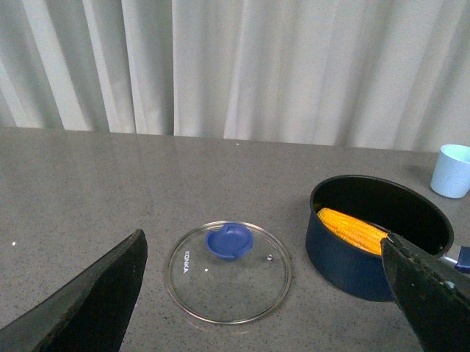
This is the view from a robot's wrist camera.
After img = np.flipud(img), which side of the lid is the corn on, left or right?
Answer: right
Is the x-value of the lid larger than that of the corn in the image?
Answer: no
